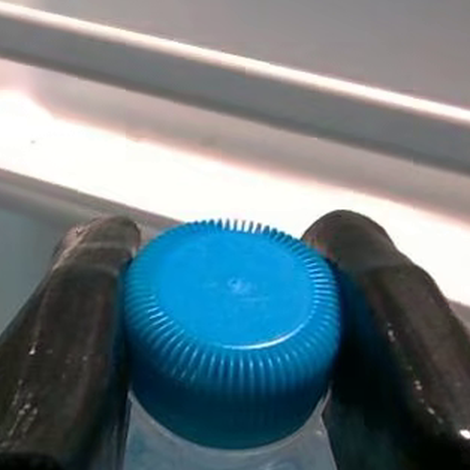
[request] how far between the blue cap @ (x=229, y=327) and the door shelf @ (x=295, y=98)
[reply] approx 93 mm
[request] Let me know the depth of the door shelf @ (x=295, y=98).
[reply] 152 mm, roughly.
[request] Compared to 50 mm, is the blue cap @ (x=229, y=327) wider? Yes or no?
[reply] No.
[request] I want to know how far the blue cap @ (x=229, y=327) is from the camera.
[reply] About 72 mm.
